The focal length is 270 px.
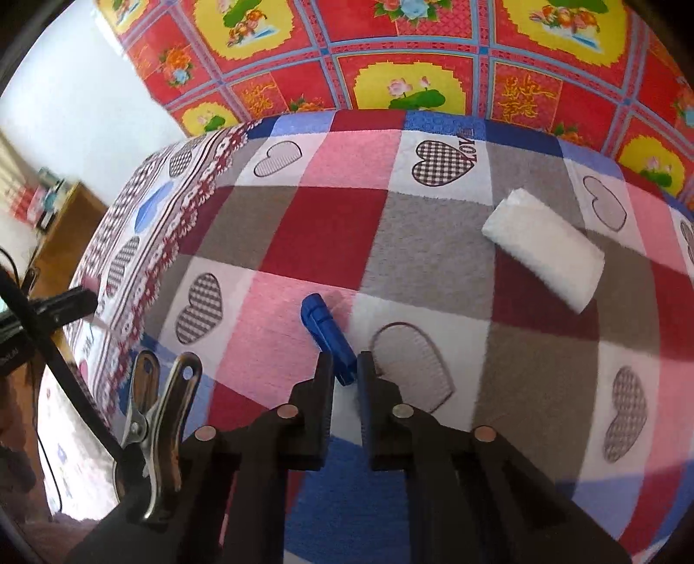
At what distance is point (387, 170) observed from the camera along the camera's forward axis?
18.7 cm

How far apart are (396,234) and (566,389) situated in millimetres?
136

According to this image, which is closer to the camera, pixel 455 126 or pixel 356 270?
pixel 356 270

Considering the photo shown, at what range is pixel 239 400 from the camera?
140 mm

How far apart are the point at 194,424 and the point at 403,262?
0.169 m

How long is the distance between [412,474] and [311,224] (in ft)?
0.535

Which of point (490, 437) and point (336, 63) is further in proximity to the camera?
point (336, 63)

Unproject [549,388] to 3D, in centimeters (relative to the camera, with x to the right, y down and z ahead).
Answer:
(10.3, 5.0, 10.1)

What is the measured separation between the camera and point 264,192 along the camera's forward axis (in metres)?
0.211

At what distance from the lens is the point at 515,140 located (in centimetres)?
17.1

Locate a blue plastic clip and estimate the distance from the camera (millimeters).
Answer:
(324, 330), 137 millimeters

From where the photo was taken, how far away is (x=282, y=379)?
14.1 cm

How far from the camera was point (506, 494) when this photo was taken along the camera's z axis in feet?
0.137

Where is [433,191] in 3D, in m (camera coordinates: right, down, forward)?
(0.059, -0.069, 0.169)

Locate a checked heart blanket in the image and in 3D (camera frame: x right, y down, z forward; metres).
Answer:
[433, 244], at (0.051, -0.028, 0.153)

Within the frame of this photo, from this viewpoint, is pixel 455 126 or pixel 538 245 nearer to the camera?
pixel 538 245

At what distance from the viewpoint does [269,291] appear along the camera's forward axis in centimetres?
16.7

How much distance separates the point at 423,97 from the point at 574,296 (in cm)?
22.0

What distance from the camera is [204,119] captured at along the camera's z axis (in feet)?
0.978

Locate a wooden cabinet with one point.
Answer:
[65,234]

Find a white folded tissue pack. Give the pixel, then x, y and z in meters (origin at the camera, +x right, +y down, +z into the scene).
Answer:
(544,250), at (0.110, -0.023, 0.119)
